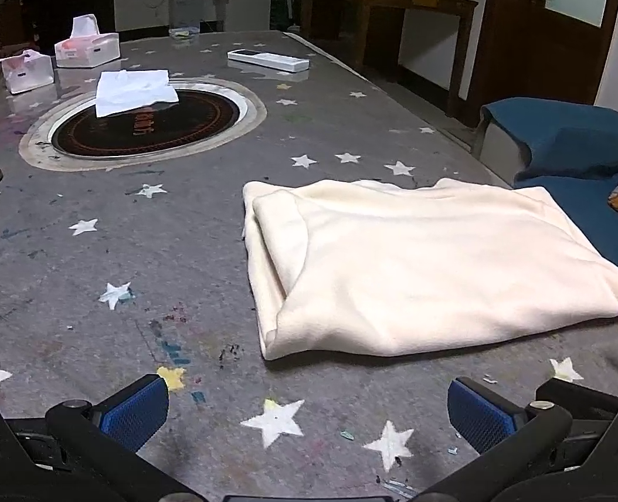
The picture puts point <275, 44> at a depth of 33.9 inches.
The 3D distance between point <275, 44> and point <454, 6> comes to 69.9 inches.
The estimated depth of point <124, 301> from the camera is 9.7 inches.
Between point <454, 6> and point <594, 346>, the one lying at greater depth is point <454, 6>.
